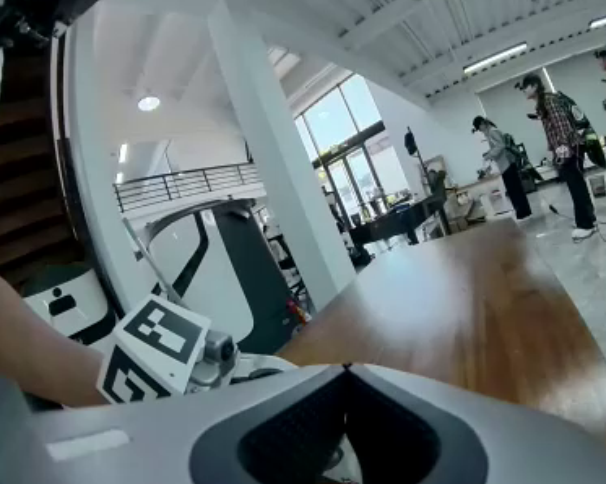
Operator: Could you estimate how far the spot at <441, 250> is from the camera? Answer in metres.
Robot: about 0.76 m
Operator: Check: the spot at <260, 146> nearer than 2 m to camera? Answer yes or no.
Robot: yes
Operator: Estimate how far from the lens the spot at <507, 327> is. Answer in metres.
Robot: about 0.27 m
